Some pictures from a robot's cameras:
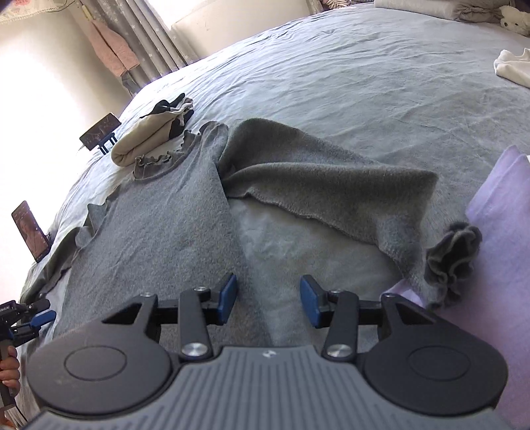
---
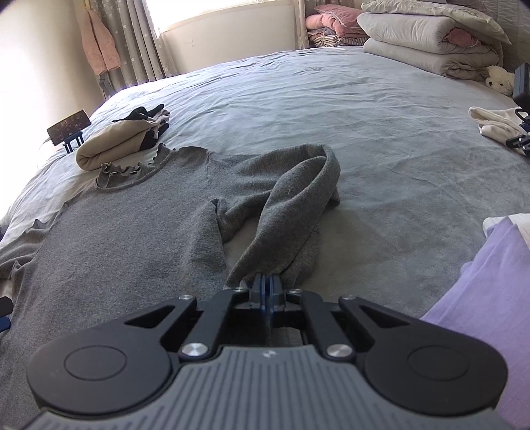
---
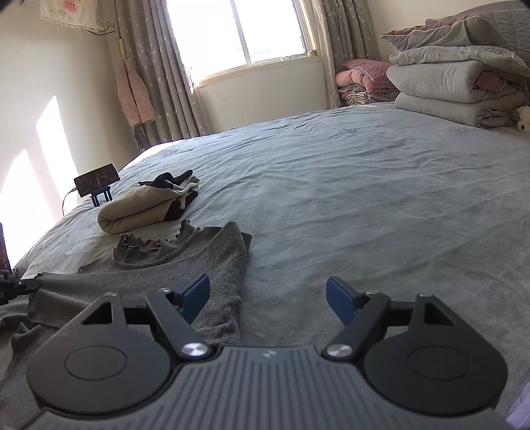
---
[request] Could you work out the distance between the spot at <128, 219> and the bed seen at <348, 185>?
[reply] 39.1 centimetres.
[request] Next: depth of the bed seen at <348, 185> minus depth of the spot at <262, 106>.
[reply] -183.9 centimetres.
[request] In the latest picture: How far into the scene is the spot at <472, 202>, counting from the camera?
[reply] 24.6 centimetres.
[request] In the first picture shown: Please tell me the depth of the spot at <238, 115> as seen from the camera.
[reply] 37.8 centimetres.
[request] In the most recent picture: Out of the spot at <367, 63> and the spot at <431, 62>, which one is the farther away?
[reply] The spot at <367, 63>.
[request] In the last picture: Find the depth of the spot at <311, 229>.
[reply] 28.7 centimetres.
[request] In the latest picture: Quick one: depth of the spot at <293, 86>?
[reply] 211.6 centimetres.
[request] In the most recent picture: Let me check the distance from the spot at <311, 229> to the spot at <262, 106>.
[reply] 221.7 centimetres.
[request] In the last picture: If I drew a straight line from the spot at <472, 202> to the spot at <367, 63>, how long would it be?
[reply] 191.6 centimetres.
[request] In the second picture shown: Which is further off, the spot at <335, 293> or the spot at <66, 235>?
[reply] The spot at <66, 235>.
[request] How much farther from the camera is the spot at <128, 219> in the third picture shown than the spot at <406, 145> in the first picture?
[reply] 21.0 centimetres.
